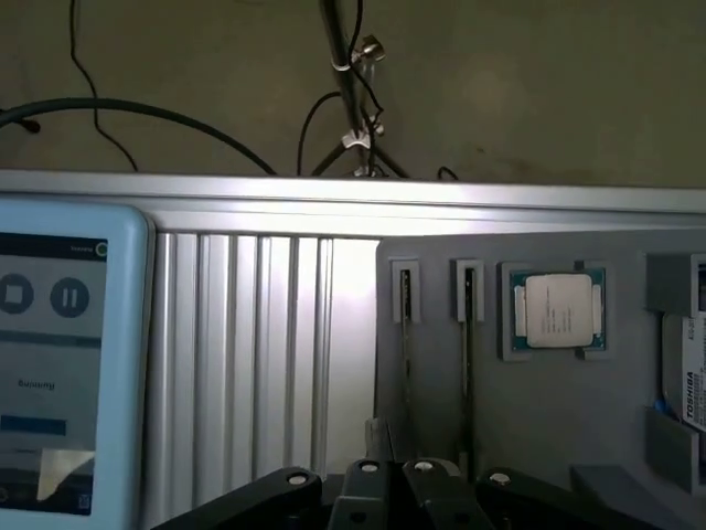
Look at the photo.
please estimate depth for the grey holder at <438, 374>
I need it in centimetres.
26.9cm

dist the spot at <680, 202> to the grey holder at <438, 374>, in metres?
0.186m

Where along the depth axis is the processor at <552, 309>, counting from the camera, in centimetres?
25.2cm

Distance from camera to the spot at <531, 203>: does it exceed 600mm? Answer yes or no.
no

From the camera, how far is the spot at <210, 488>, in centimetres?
28.4cm

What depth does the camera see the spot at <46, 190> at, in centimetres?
28.5cm

